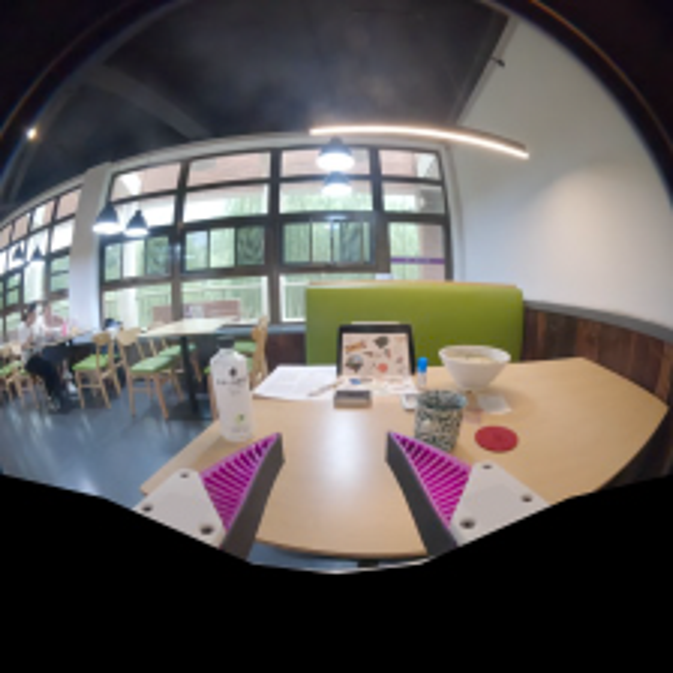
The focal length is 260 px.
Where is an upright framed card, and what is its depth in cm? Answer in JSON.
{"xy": [377, 356], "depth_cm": 84.1}
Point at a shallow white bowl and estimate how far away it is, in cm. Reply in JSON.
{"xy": [473, 368], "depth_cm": 57.6}
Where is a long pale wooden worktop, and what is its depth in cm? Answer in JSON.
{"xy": [331, 497], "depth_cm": 31.0}
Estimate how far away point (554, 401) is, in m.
0.49
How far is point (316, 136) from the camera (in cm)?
268.1
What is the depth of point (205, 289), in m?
3.00
